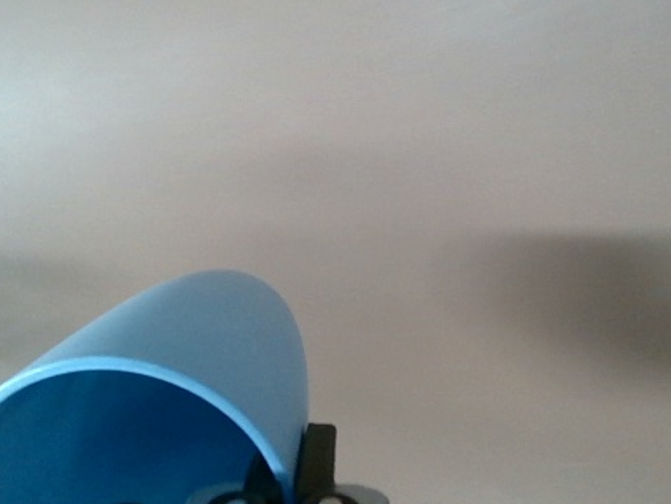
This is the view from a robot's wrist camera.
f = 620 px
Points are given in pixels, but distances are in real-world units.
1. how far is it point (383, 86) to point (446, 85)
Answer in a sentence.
Point (383, 86) and point (446, 85) sit about 1.5 in from each other.
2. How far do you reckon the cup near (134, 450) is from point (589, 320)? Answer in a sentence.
From the cup near (134, 450) to point (589, 320) it is 9.2 in.
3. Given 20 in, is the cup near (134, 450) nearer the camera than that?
Yes
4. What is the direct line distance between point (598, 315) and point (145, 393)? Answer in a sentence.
The vector from point (598, 315) to point (145, 393) has a length of 9.0 in.
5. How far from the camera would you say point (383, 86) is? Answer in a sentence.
The depth of point (383, 86) is 13.9 in.
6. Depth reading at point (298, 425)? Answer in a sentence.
In camera coordinates, point (298, 425) has a depth of 5.9 in.
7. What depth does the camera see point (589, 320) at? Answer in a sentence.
In camera coordinates, point (589, 320) has a depth of 12.6 in.
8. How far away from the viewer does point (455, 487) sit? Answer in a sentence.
The camera sees point (455, 487) at a depth of 15.8 in.
